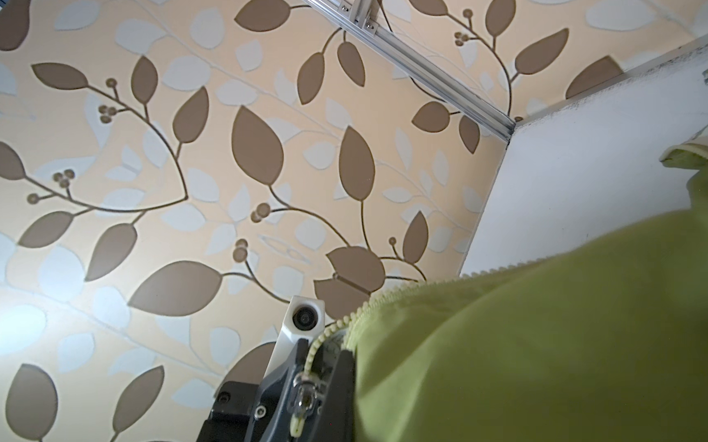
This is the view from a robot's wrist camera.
The spot at (164, 345) sits 50.8 centimeters from the camera.
The spot at (565, 0) sits 37.7 centimeters from the camera.
The spot at (231, 406) sits 19.7 centimeters from the camera.
The spot at (194, 269) sits 52.0 centimeters from the camera.
The spot at (623, 156) sits 35.5 centimeters from the camera.
The spot at (414, 82) sits 62.9 centimeters from the camera.
